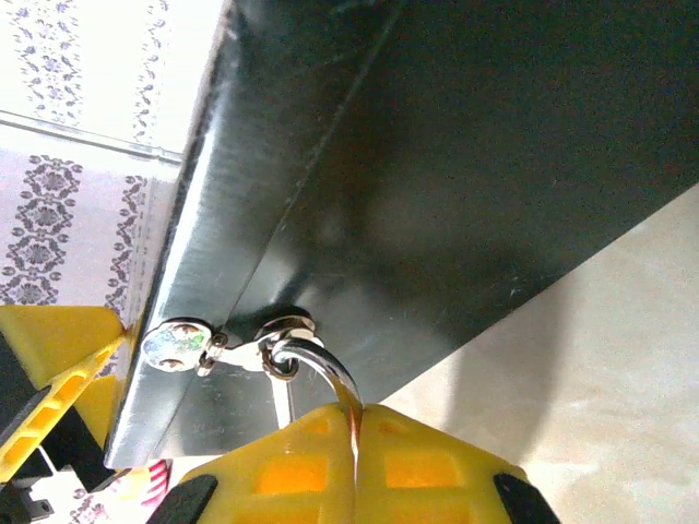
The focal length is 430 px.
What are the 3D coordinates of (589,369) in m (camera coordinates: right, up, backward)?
(0.052, -0.022, -0.093)

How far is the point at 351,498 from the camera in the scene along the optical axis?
0.06 meters

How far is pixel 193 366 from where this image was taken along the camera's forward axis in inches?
3.90

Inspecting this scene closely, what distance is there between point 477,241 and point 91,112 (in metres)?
0.72

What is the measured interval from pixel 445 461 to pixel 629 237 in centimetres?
6.1

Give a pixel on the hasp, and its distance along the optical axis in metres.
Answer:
(245, 353), 0.101 metres

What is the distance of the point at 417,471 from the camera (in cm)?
7.2

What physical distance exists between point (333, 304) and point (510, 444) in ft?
0.19

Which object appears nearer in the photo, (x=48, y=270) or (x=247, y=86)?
(x=247, y=86)

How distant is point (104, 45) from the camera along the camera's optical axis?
51.1cm

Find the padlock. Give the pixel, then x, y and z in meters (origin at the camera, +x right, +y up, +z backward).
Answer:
[329,369], at (-0.004, -0.021, -0.089)

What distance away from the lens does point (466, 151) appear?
0.07 m

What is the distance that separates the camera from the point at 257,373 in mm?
113

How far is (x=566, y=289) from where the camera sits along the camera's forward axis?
0.10 meters

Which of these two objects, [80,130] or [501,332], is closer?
[501,332]

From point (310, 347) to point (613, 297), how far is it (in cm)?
6.5

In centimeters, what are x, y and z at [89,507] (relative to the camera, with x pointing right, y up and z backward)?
(-35.8, -33.0, -58.3)

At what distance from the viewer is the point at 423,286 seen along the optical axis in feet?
0.31

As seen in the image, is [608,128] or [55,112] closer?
[608,128]
